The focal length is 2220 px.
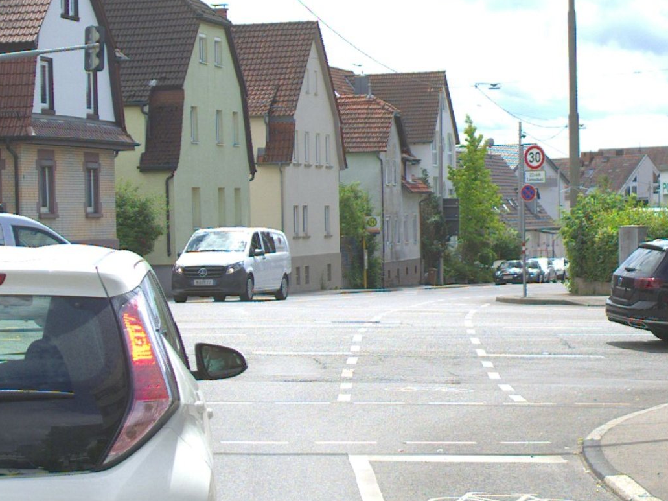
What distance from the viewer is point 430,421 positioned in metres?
18.5

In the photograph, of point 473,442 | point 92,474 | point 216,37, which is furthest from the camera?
point 216,37

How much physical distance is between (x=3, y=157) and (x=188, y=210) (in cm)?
1356

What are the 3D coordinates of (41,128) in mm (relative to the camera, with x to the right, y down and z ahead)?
(-8370, -3469, 63290)

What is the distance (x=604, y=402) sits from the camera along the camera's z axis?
21199 mm

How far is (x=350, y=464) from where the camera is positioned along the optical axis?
14979mm

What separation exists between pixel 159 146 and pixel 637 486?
211 ft

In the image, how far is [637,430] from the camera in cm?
1729

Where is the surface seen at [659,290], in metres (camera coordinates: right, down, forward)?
(4.31, 0.52, 29.50)

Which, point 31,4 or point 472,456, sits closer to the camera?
point 472,456

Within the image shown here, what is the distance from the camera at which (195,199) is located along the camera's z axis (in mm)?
76819

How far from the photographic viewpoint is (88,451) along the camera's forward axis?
265 inches

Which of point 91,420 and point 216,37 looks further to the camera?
point 216,37

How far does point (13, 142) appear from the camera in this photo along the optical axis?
63.8 meters

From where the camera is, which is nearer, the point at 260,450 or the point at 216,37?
the point at 260,450

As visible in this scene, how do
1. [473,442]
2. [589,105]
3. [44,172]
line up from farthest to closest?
[44,172], [589,105], [473,442]

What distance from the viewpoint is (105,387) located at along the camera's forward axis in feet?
22.3

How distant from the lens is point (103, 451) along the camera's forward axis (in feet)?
22.0

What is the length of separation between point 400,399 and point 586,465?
6119 mm

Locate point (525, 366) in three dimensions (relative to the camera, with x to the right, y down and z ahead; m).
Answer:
(2.29, 1.38, 26.68)

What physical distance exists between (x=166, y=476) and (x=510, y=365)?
65.8ft

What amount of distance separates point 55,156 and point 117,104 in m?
5.55

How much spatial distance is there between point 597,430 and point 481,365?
861cm
